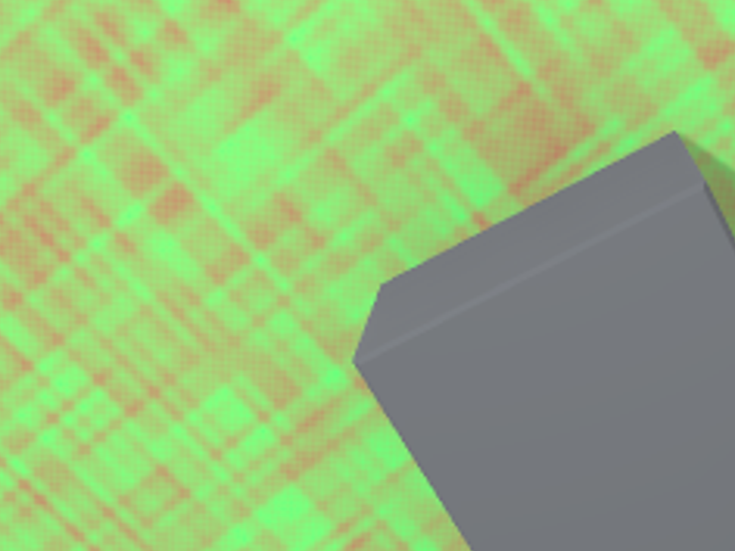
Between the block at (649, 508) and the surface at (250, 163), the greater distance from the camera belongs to the surface at (250, 163).
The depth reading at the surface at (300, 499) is 20.9 cm.
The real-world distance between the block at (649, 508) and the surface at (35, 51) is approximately 11.5 cm.
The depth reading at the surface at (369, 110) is 18.7 cm.
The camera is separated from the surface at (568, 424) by 16.1 cm.
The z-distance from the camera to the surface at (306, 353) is 20.1 cm.
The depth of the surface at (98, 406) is 20.9 cm.
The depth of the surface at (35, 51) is 19.1 cm.
